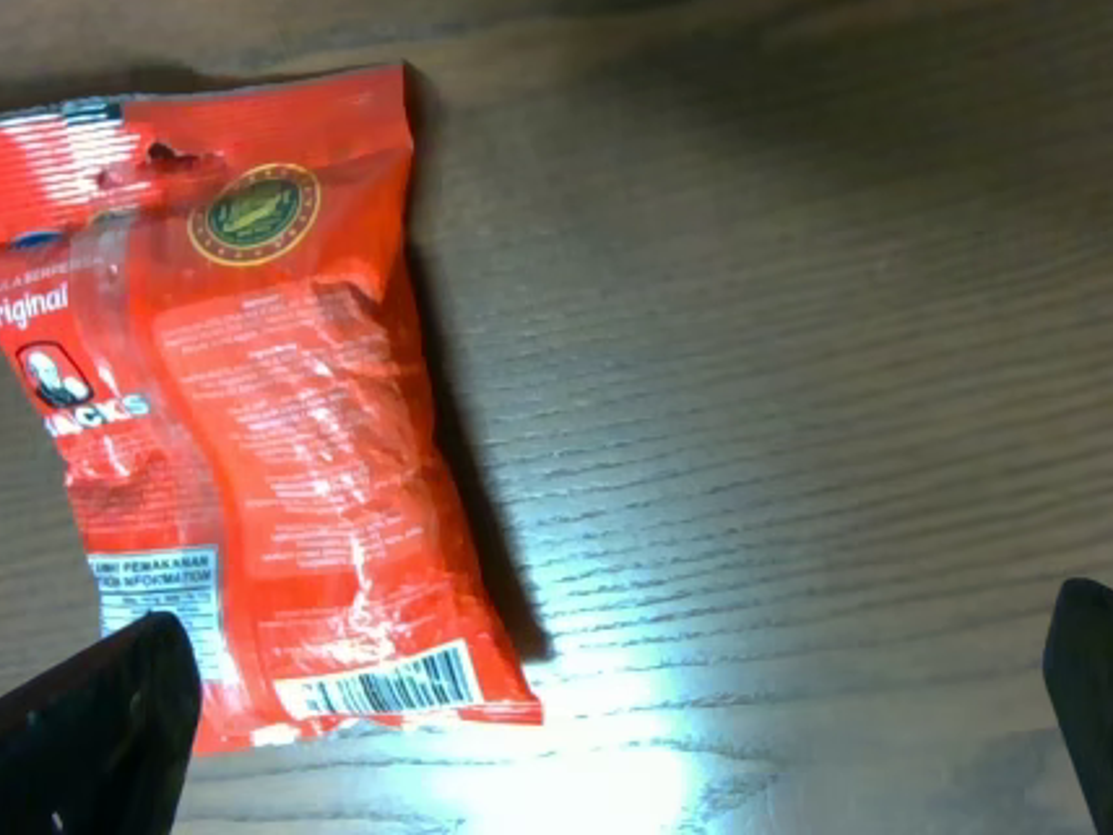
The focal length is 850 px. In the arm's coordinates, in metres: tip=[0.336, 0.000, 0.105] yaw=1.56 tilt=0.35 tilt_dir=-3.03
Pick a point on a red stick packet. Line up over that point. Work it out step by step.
Red stick packet: pixel (167, 227)
Where the gripper would land: (623, 462)
Gap right in the image ≈ -0.099 m
Gap up in the image ≈ 0.057 m
Image right, in the arm's axes = (cos(yaw), sin(yaw)) = (cos(1.56), sin(1.56)) = (0.011, 1.000)
Image up, in the arm's axes = (-sin(yaw), cos(yaw)) = (-1.000, 0.011)
Move = gap right · image right + gap up · image up = -0.099 · (0.011, 1.000) + 0.057 · (-1.000, 0.011) = (-0.058, -0.098) m
Goal = tip + move = (0.336, 0.000) + (-0.058, -0.098) = (0.278, -0.098) m
Distance to move = √((-0.058)² + (-0.098)²) = 0.114 m
Lined up to begin with (within 0.02 m)? 0.114 ≥ 0.02, so no
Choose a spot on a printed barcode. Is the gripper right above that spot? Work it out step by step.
Printed barcode: pixel (419, 682)
Where the gripper would land: (623, 462)
Gap right in the image ≈ -0.046 m
Gap up in the image ≈ -0.046 m
Image right, in the arm's axes = (cos(yaw), sin(yaw)) = (cos(1.56), sin(1.56)) = (0.011, 1.000)
Image up, in the arm's axes = (-sin(yaw), cos(yaw)) = (-1.000, 0.011)
Move = gap right · image right + gap up · image up = -0.046 · (0.011, 1.000) + (-0.046) · (-1.000, 0.011) = (0.045, -0.047) m
Goal = tip + move = (0.336, 0.000) + (0.045, -0.047) = (0.381, -0.047) m
Distance to move = √(0.045² + (-0.047)²) = 0.065 m
Lined up (within 0.02 m)? 0.065 ≥ 0.02, so no
